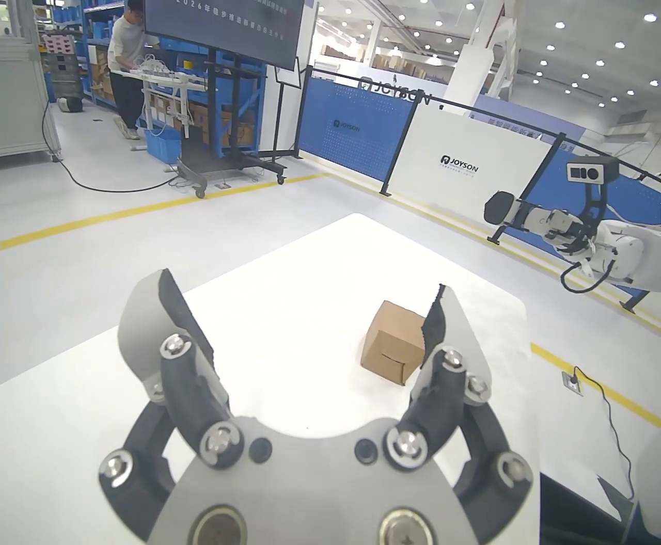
* **the spot at [294, 305]/the spot at [305, 228] closer to camera:** The spot at [294, 305].
* **the spot at [384, 232] camera distance:** 817 millimetres.
* **the spot at [477, 45] distance from lens:** 3475 millimetres.
* **the spot at [136, 337] z-depth:** 79 millimetres.
* **range the spot at [222, 70] to the spot at [294, 305]:** 2599 millimetres.
